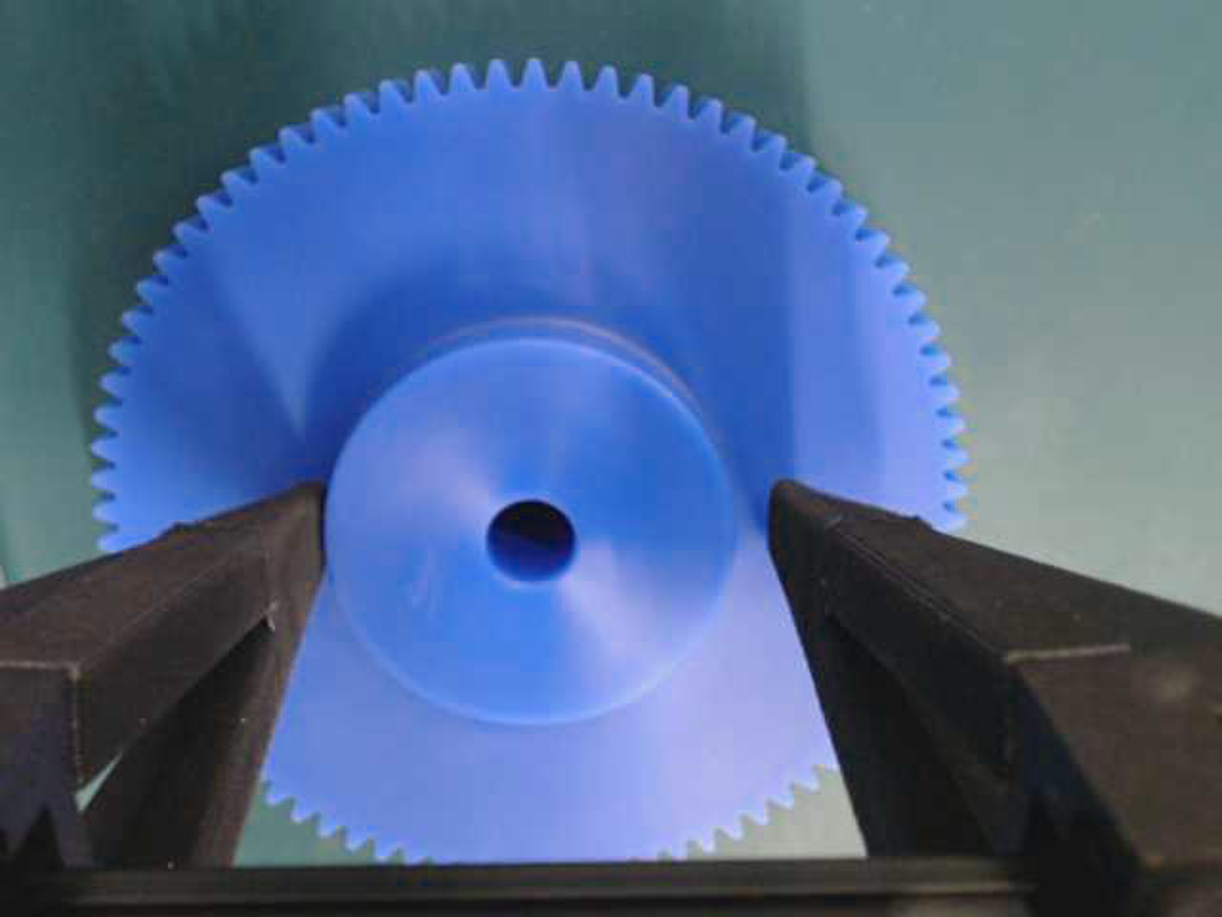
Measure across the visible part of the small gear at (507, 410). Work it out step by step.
Physical span: about 12.0 cm
Opposite edges: (311, 114), (767, 802)
Apparent span = sqrt((767 - 311)^2 + (802 - 114)^2) = 825 px
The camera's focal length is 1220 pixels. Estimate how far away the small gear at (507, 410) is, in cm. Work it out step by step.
Depth = focal length * physical span / apparent span = 1220 * 12.0 / 825 = 17.7 cm
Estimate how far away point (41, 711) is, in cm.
9.0
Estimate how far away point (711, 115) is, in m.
0.162
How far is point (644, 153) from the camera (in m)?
0.163
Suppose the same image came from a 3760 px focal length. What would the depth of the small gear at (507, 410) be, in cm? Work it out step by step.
Depth = focal length * physical span / apparent span = 3760 * 12.0 / 825 = 54.7 cm
